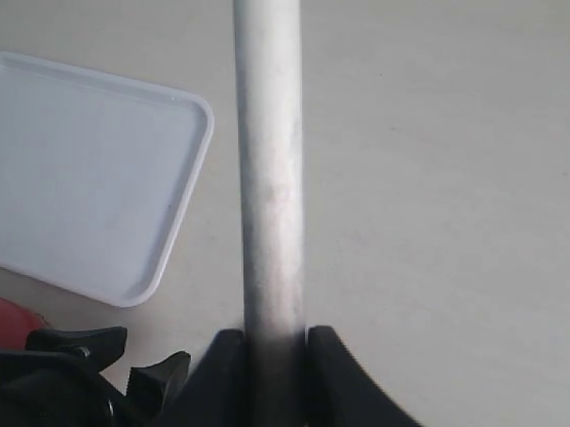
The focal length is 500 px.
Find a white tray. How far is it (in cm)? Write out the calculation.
Location: (71, 164)
Edges: (29, 275), (99, 73)
Apparent span = √((99 - 29)² + (275 - 73)²) = 214 px
True span ≈ 19.8 cm
Distance = focal length · true span / apparent span = 500 · 19.8 / 214 = 46.3 cm
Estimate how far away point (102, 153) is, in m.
0.468
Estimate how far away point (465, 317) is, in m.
0.374
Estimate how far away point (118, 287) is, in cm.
43.5
